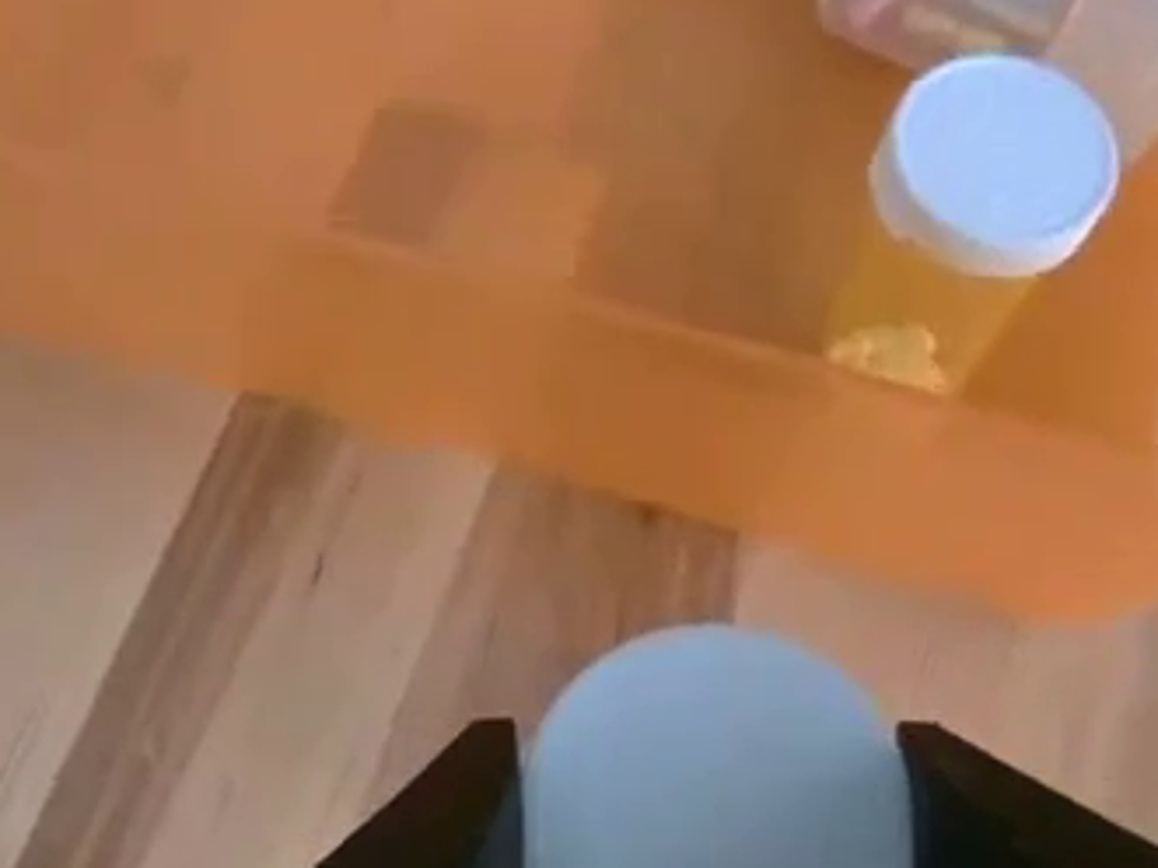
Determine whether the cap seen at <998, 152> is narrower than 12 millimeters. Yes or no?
no

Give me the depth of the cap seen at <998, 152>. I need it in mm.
129 millimeters

